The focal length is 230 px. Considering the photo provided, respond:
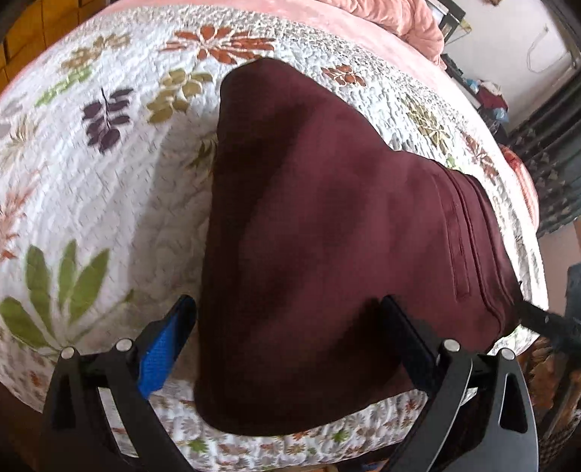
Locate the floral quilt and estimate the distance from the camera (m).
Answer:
(97, 195), 0.121 m

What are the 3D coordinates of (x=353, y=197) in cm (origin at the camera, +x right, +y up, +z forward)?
(3.2, 1.9, 11.2)

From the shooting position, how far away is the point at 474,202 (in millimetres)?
176

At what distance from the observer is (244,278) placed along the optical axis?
90 mm

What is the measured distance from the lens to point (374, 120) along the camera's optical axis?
0.843ft

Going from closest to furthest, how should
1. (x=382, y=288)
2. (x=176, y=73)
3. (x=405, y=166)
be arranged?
(x=382, y=288), (x=405, y=166), (x=176, y=73)

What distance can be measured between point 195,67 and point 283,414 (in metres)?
0.307

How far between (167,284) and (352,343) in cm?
10.7

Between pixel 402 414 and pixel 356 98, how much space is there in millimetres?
355

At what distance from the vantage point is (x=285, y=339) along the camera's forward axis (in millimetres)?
86

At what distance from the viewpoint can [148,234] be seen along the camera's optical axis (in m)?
0.129

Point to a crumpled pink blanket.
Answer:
(381, 9)

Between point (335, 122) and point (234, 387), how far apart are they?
0.147 meters

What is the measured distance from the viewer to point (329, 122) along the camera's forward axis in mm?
122

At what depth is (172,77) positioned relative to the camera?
178 mm

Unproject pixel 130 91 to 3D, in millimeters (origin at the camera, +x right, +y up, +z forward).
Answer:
(-160, 145, 156)

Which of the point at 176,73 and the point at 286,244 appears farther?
the point at 176,73

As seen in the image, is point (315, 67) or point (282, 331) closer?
point (282, 331)

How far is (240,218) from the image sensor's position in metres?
0.099
